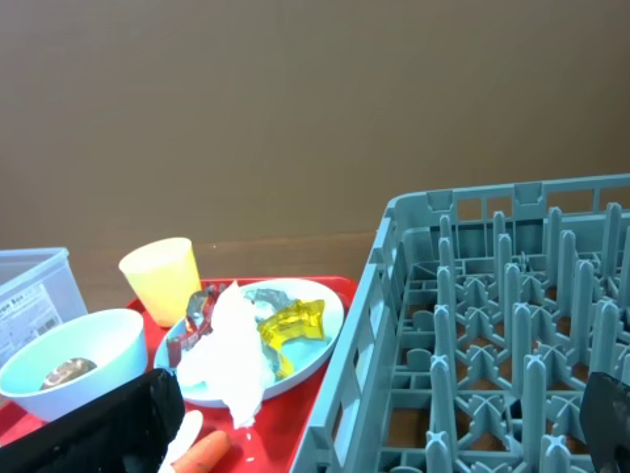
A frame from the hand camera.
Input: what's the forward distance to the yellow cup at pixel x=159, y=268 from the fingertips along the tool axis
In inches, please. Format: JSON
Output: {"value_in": 12.3}
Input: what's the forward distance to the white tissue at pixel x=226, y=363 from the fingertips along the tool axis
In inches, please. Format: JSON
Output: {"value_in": 7.6}
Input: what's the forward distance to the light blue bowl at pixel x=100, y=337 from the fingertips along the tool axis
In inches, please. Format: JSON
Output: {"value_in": 10.7}
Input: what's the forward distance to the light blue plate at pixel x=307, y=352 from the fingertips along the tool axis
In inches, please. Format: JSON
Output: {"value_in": 9.2}
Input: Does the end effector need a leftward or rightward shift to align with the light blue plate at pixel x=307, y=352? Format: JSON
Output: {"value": "left"}
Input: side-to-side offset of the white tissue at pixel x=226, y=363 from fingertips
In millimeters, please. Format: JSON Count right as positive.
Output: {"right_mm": -122}
